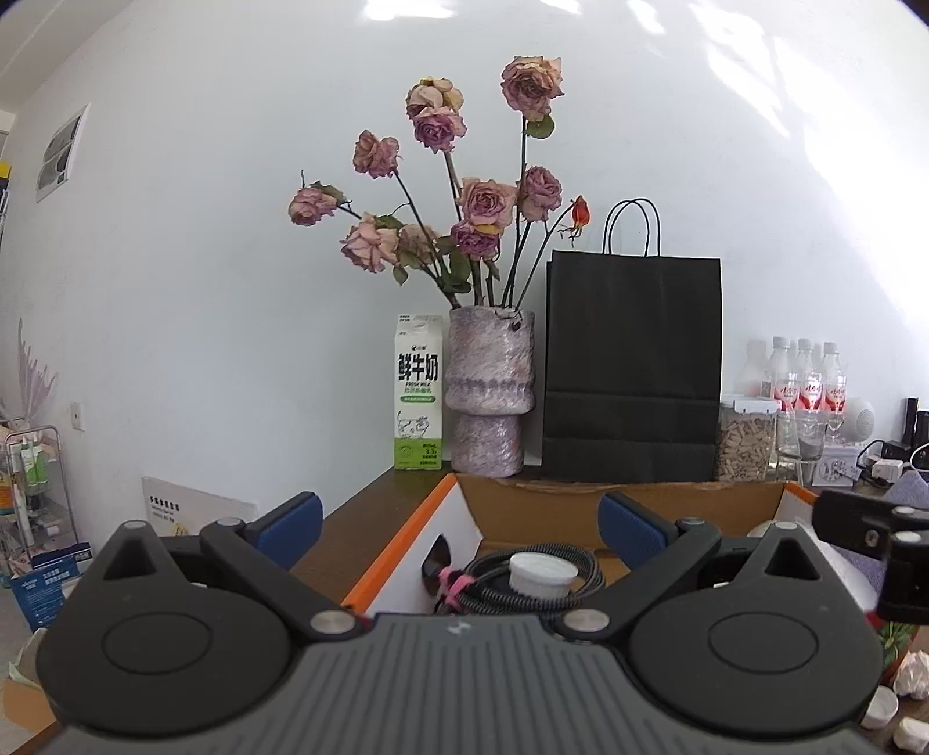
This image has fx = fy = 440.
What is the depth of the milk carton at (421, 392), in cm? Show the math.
Actual span ~ 7.1 cm
Edge pixels: (394, 392), (442, 392)
Span in pixels = 442 - 394 = 48 px
Distance = focal length * actual span / span in pixels = 440 * 7.1 / 48 = 65.1 cm
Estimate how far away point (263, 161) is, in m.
0.76
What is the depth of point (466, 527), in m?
0.36
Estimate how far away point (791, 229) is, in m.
0.58
